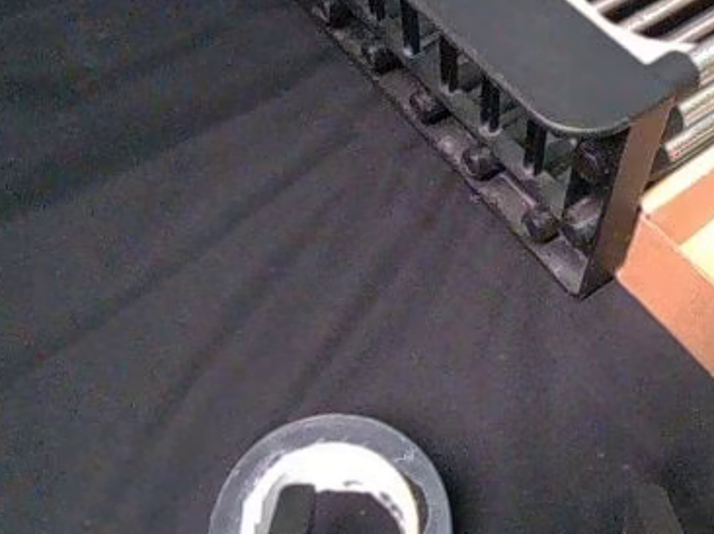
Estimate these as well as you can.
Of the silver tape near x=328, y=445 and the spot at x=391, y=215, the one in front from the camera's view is the silver tape near x=328, y=445.
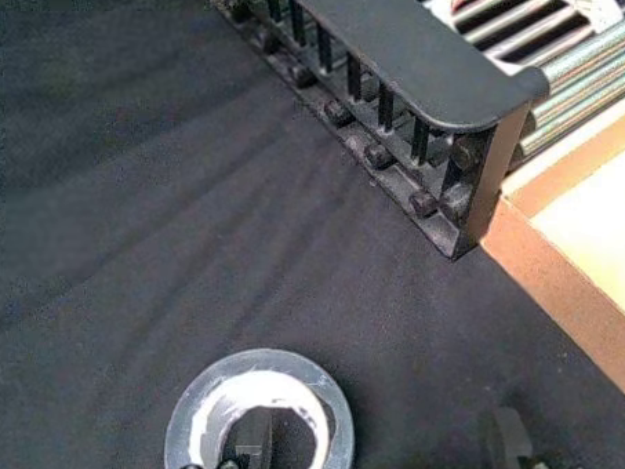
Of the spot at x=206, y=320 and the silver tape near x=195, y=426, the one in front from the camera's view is the silver tape near x=195, y=426.
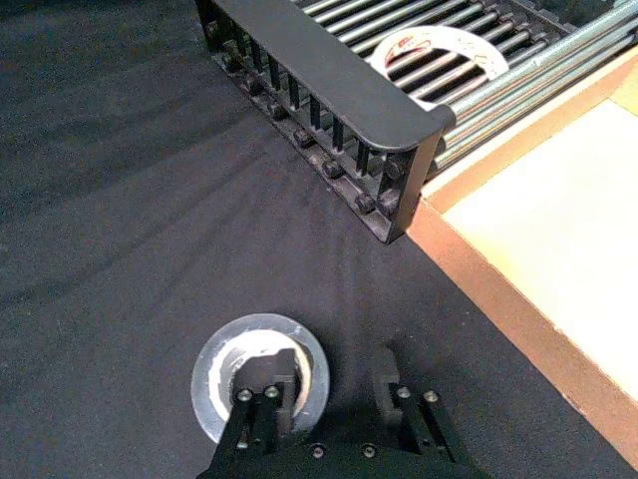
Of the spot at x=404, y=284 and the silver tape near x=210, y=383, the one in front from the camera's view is the silver tape near x=210, y=383.
